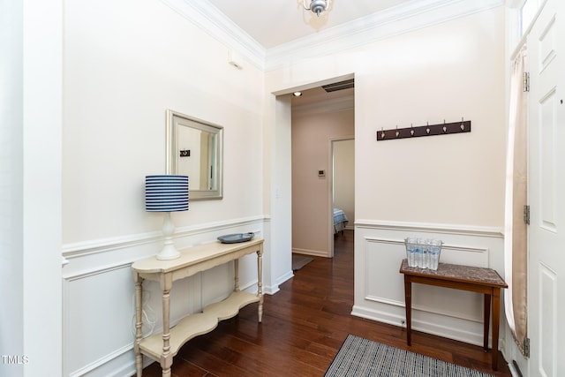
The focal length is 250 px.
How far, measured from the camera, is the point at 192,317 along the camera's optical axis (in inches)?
80.8

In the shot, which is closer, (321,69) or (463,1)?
(463,1)

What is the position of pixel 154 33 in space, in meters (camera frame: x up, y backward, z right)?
(1.19, -1.94, -0.98)

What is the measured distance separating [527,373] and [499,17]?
2.55 metres

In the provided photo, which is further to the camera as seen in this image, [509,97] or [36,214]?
[509,97]

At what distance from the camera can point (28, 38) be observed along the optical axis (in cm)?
111

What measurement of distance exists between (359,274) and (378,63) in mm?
2115

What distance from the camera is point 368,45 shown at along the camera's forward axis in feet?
8.27

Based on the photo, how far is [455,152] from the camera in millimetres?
2146

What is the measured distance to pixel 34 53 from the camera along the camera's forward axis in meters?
1.13

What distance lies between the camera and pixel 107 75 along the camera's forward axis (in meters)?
1.65

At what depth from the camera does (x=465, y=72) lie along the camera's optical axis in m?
2.12

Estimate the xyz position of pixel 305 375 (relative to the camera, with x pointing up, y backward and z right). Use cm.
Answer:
(-129, -174, 16)

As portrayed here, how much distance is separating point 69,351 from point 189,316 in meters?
0.78

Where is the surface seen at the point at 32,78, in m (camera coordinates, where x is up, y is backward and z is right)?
(0.49, -1.12, -1.12)

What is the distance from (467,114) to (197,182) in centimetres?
239

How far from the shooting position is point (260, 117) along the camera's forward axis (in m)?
3.16

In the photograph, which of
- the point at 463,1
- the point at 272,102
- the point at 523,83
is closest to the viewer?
the point at 523,83

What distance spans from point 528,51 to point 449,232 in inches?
54.1

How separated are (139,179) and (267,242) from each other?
5.73 feet

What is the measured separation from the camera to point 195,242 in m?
2.25

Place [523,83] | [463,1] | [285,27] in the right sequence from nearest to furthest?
1. [523,83]
2. [463,1]
3. [285,27]

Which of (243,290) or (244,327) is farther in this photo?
(243,290)
